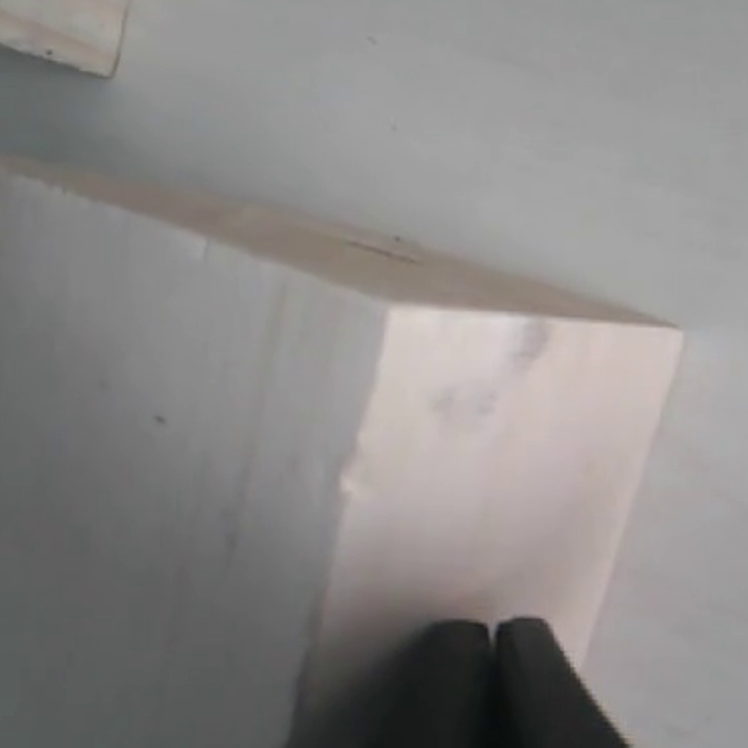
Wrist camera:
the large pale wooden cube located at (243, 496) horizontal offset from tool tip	3 centimetres to the left.
